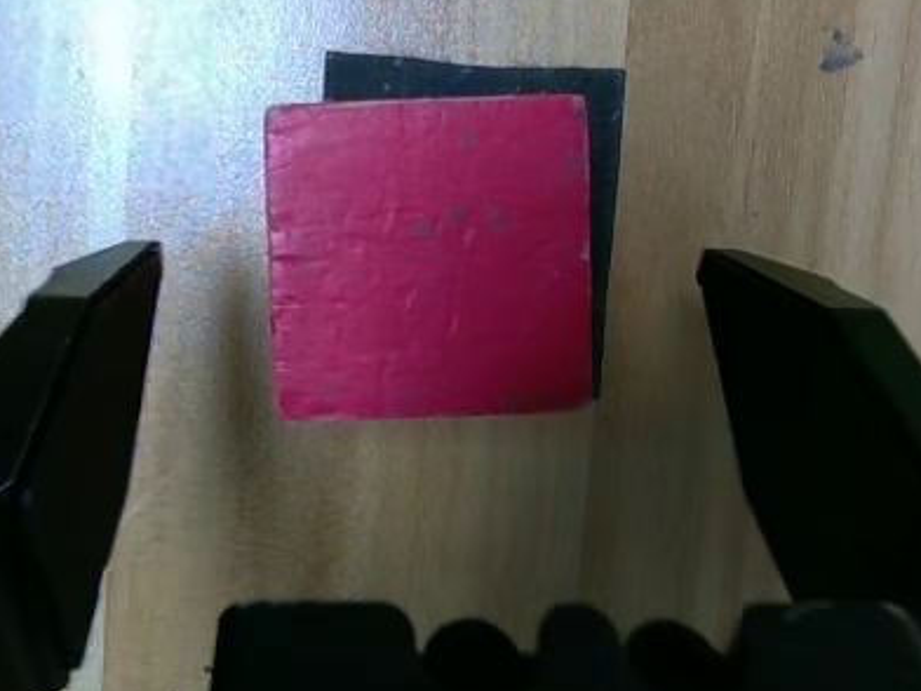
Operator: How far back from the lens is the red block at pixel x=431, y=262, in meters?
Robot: 0.119
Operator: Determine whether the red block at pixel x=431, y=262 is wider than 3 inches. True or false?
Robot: False
